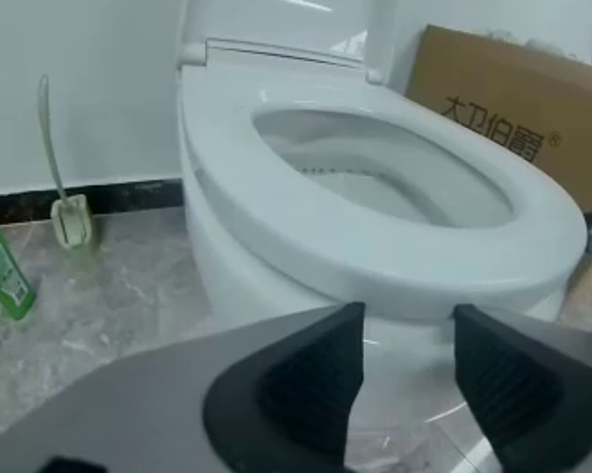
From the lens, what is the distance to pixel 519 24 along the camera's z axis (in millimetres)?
697

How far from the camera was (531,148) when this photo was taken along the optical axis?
438 millimetres

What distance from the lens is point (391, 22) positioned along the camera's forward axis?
409mm

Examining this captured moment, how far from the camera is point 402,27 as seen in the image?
662 millimetres

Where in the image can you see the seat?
(429, 245)

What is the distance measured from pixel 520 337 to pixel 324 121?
1.237 feet

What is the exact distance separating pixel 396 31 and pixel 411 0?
0.115 meters

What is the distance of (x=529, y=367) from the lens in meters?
0.048

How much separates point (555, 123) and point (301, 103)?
0.552m

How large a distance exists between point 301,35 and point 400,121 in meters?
0.260

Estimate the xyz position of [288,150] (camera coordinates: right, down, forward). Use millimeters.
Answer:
(-15, -130, 413)

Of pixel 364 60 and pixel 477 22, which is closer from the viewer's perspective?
pixel 364 60

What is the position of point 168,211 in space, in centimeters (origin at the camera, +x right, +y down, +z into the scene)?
(-38.1, -6.3, 84.5)

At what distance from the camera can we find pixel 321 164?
45.1cm

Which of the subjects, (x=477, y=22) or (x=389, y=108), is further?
(x=477, y=22)

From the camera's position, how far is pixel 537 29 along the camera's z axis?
2.384 ft

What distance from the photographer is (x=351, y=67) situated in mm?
456

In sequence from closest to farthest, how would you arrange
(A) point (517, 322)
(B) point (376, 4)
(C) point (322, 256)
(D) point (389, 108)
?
(A) point (517, 322), (C) point (322, 256), (D) point (389, 108), (B) point (376, 4)
